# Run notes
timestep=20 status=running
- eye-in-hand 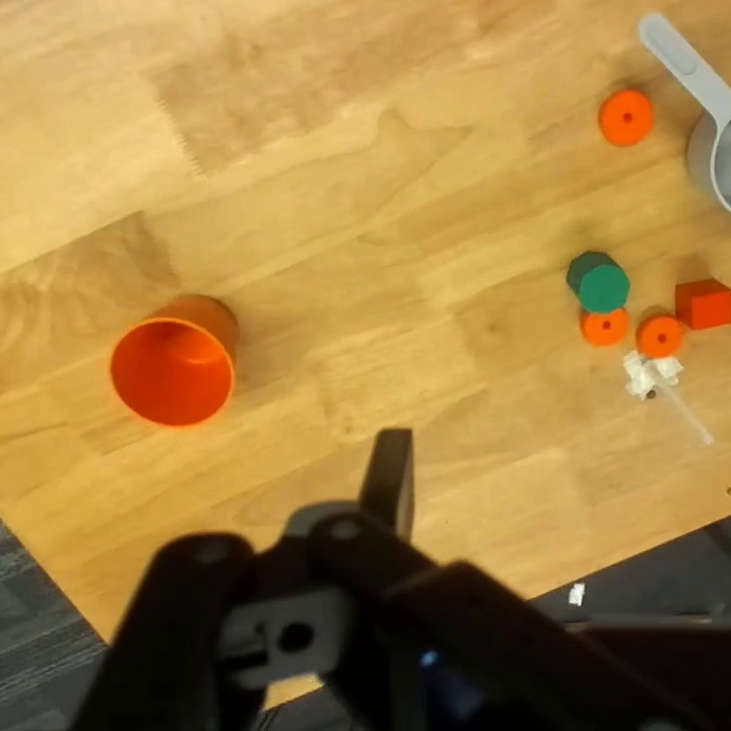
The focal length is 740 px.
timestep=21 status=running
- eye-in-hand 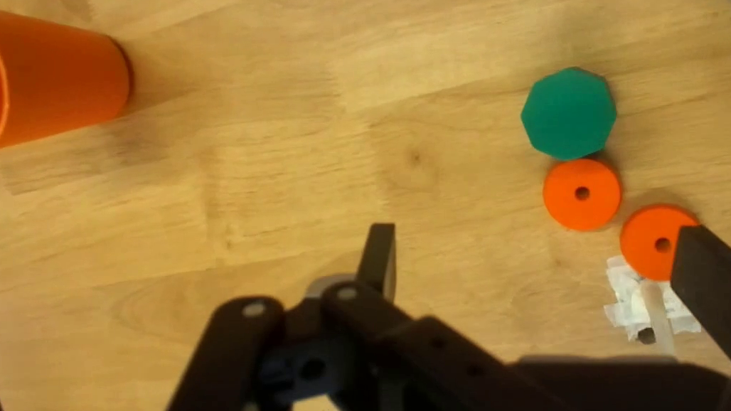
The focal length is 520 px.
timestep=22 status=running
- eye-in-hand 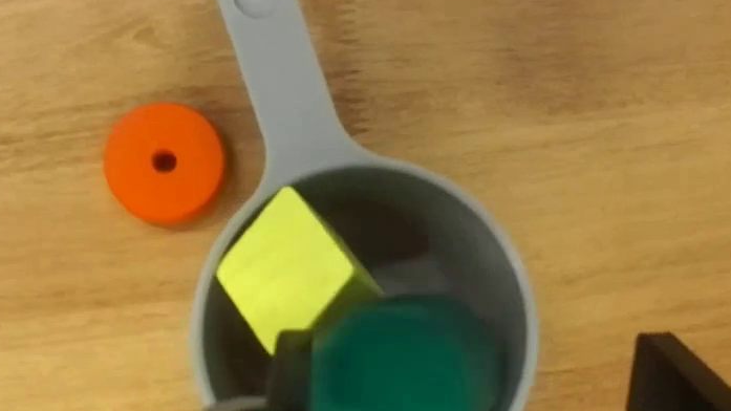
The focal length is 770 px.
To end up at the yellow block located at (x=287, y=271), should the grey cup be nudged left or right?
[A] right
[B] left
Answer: B
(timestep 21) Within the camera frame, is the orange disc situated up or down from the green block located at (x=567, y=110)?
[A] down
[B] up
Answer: A
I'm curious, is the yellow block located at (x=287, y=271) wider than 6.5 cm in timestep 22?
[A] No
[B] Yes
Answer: A
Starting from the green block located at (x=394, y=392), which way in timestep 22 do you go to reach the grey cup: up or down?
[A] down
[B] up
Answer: B
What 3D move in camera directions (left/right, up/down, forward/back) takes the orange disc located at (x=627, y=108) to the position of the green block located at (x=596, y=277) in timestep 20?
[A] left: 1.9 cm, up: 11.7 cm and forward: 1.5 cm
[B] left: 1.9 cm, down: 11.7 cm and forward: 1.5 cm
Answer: B
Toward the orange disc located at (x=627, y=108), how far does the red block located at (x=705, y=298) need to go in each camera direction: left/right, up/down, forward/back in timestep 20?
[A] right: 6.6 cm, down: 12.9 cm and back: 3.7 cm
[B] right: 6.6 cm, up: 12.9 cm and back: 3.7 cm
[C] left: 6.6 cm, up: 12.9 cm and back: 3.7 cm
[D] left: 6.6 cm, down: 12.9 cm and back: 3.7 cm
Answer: C
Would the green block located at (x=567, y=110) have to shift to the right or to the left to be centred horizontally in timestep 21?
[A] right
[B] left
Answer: B
